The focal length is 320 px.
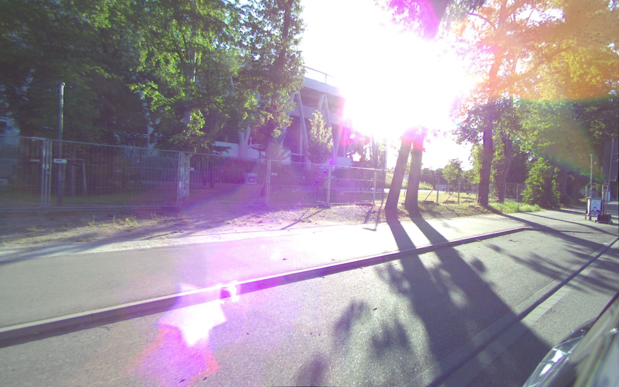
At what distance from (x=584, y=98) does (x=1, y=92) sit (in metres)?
42.4

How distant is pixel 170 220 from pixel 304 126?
61985 mm

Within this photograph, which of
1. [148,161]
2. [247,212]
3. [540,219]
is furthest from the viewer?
[148,161]

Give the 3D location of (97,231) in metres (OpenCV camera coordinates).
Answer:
(-4.34, 0.84, 6.67)

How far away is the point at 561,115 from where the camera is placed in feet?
86.5

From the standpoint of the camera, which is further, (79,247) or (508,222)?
(508,222)

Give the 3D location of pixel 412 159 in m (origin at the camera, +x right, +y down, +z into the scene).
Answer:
(5.34, -1.44, 15.89)

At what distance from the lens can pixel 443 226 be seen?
10629 millimetres

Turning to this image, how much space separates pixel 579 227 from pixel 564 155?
72.2 feet

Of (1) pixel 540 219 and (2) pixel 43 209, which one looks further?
(1) pixel 540 219

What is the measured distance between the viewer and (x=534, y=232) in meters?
10.9

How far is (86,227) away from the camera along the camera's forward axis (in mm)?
7133

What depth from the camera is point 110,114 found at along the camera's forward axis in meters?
19.7

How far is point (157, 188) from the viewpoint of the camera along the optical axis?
827 inches

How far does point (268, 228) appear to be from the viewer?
844cm

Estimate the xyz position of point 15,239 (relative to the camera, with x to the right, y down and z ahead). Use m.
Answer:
(-5.22, 0.85, 5.76)

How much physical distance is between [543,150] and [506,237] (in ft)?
79.0

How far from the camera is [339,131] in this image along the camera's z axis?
76415 millimetres

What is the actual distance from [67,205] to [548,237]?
15539 mm

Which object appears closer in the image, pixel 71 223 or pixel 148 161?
pixel 71 223

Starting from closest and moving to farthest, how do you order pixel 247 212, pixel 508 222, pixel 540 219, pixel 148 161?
1. pixel 247 212
2. pixel 508 222
3. pixel 540 219
4. pixel 148 161

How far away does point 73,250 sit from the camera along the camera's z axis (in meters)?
5.20

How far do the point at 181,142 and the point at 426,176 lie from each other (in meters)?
14.8
